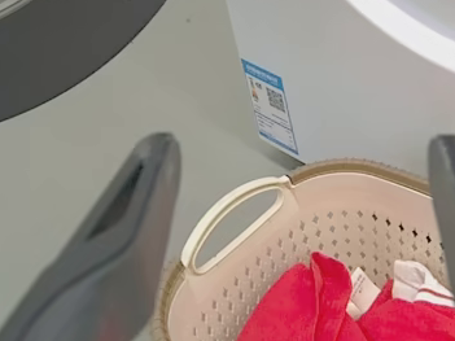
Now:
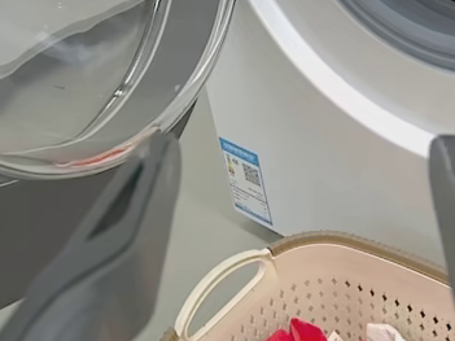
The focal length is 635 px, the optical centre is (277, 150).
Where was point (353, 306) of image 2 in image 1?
[380, 241]
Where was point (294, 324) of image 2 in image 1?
[315, 259]
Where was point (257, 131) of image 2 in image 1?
[280, 53]
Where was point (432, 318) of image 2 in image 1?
out of view
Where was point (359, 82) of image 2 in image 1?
out of view
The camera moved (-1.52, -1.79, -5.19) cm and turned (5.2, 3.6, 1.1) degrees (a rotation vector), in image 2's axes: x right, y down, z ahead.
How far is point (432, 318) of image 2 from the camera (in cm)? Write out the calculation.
Same point in image 1: out of view, so can't triangulate
Estimated depth ≈ 52.9 cm
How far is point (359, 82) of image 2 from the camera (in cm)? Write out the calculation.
Same point in image 1: out of view, so can't triangulate
Estimated depth ≈ 54.4 cm
